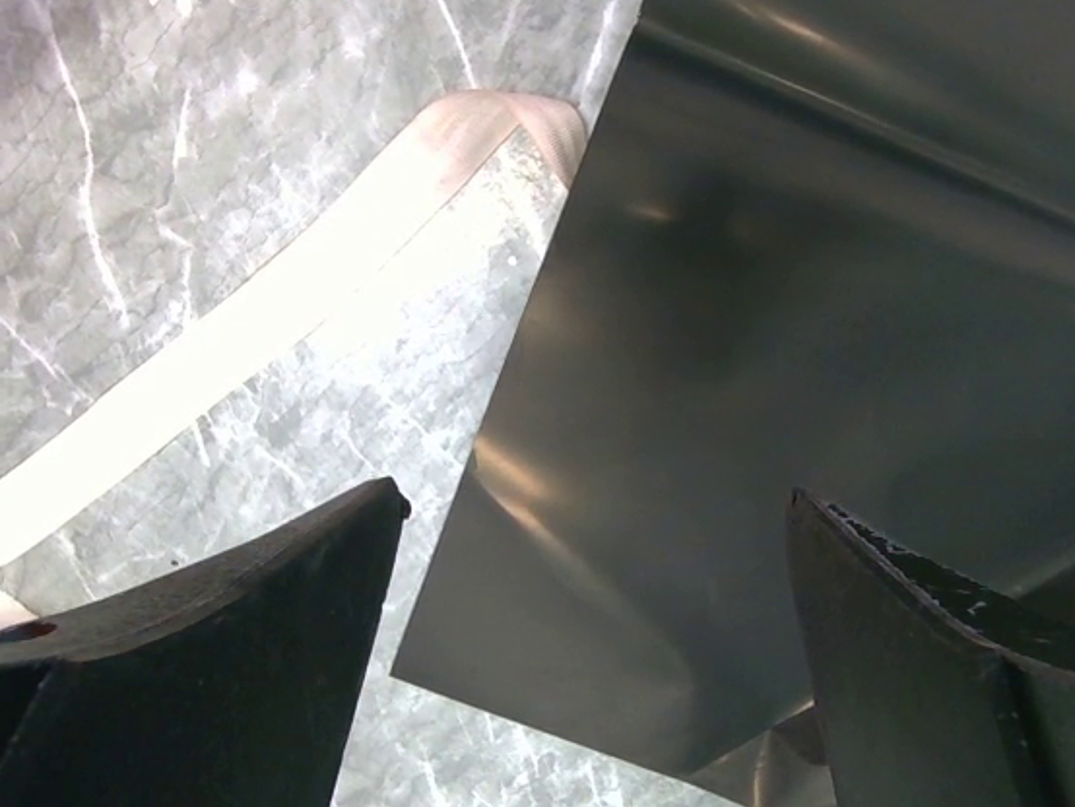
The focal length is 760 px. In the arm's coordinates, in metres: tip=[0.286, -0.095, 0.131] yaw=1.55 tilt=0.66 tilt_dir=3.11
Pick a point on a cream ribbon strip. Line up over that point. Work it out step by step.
Cream ribbon strip: pixel (437, 154)
Where the gripper would land: (600, 385)
Offset right in the image ~ -0.054 m
Offset up in the image ~ 0.077 m
Image right, in the arm's axes = (cos(yaw), sin(yaw)) = (cos(1.55), sin(1.55)) = (0.021, 1.000)
Image up, in the arm's axes = (-sin(yaw), cos(yaw)) = (-1.000, 0.021)
Move = offset right * image right + offset up * image up = -0.054 * (0.021, 1.000) + 0.077 * (-1.000, 0.021) = (-0.078, -0.052) m
Goal = tip + move = (0.286, -0.095) + (-0.078, -0.052) = (0.208, -0.147) m
Length of the move = sqrt((-0.078)**2 + (-0.052)**2) = 0.094 m
Lined up before moving (within 0.02 m)? 0.094 >= 0.02, so no
